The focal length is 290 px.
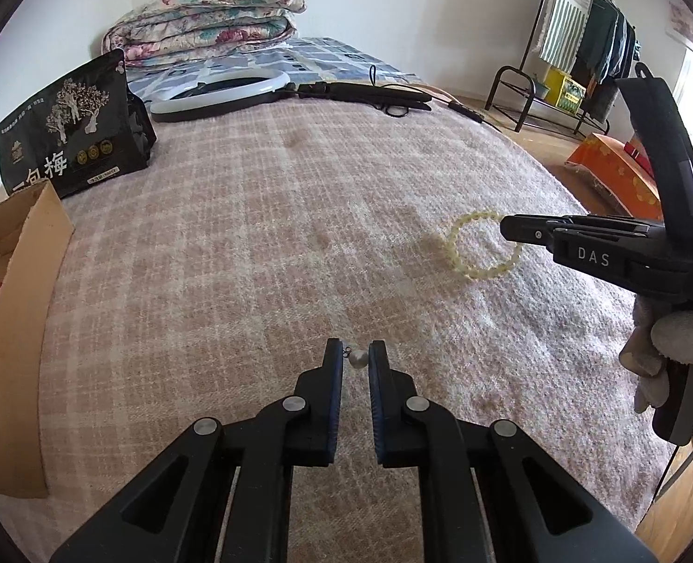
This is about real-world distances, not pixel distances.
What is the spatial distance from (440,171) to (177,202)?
0.258m

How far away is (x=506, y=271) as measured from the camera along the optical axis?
20.2cm

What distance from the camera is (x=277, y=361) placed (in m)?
0.147

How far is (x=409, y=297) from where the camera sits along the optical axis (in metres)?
0.179

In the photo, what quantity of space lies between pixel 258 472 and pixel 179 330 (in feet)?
0.420

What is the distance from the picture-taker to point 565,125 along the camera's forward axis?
6.030 feet

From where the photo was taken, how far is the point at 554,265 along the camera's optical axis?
21.5 centimetres

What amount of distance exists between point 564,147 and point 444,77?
1.009m

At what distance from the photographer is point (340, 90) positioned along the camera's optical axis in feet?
1.215

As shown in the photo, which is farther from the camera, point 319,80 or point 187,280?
point 319,80

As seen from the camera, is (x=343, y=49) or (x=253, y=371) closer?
(x=253, y=371)

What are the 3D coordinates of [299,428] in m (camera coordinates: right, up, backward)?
(-0.013, -0.039, -0.068)

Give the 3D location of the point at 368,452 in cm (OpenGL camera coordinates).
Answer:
(1.1, -8.5, -12.5)

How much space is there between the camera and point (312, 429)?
0.223ft

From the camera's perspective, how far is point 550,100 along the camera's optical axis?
4.393 feet

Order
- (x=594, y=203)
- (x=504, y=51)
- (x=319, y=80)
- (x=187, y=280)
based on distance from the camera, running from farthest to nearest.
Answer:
1. (x=504, y=51)
2. (x=594, y=203)
3. (x=319, y=80)
4. (x=187, y=280)

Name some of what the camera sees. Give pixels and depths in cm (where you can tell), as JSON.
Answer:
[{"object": "black pouch", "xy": [68, 126]}, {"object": "blanket", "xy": [259, 260], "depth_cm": 18.4}, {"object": "small pearl", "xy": [358, 359], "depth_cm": 15.0}, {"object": "bracelet", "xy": [464, 257]}, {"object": "cardboard box", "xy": [22, 307]}]
